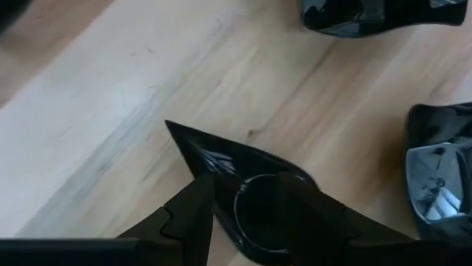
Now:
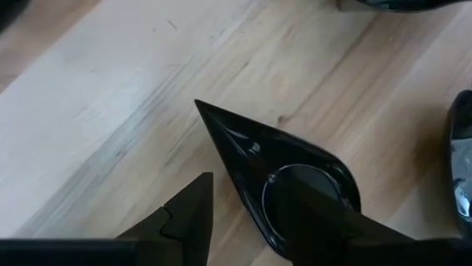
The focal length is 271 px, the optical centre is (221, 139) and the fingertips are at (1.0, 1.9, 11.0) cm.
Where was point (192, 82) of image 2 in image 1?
[169, 102]
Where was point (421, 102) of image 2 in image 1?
[383, 114]
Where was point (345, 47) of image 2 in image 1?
[311, 65]
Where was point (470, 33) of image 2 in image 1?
[428, 48]
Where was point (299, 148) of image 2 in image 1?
[266, 161]
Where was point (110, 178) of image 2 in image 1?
[95, 190]
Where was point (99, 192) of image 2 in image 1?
[85, 202]
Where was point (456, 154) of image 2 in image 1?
[412, 162]
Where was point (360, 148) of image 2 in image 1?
[326, 159]
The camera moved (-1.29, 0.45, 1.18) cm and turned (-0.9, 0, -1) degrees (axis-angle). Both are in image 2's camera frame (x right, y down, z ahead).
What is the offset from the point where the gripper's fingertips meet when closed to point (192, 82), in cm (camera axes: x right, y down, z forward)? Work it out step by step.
In image 1: (169, 102)
Lens distortion: small
With the camera's turn undone = (169, 102) rotated by (0.9, 0, 1) degrees = (170, 97)
Parallax in x = 170 − 192 = -22 px
Pixels from centre = 170 − 221 = -51 px
Depth = (focal length × move right − pixels from centre × move ahead) / parallax = (271 × (-1.29) − (-51) × 1.18) / (-22) = (-349.59 − (-60.18)) / (-22) = -289.41 / (-22) = 13.2 cm
Right of the camera = (x − centre x) × depth / focal length = (192 − 221) × 13.2 / 271 = -1.4 cm
Down from the camera = (y − centre y) × depth / focal length = (82 − 139) × 13.2 / 271 = -2.8 cm
Offset = (right, down, depth) − fingertips = (-1.4, -2.8, 13.2) − (1.0, 1.9, 11.0) = (-2.4, -4.7, 2.2) cm
Would the fingertips close on that exact spot? no
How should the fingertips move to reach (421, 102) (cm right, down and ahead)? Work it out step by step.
In image 1: (383, 114)
Lens distortion: small
With the camera's turn undone = (383, 114) rotated by (0.9, 0, 1) degrees = (384, 113)
Parallax in x = 384 − 421 = -37 px
Pixels from centre = 384 − 221 = 163 px
Depth = (focal length × move right − pixels from centre × move ahead) / parallax = (271 × (-1.29) − 163 × 1.18) / (-37) = (-349.59 − 192.34) / (-37) = -541.93 / (-37) = 14.6 cm
Right of the camera ≈ 11.0 cm
Down from the camera ≈ -2.0 cm
Offset = (right, down, depth) − fingertips = (11.0, -2.0, 14.6) − (1.0, 1.9, 11.0) = (10.0, -3.9, 3.6) cm
Would the fingertips close on that exact spot? no
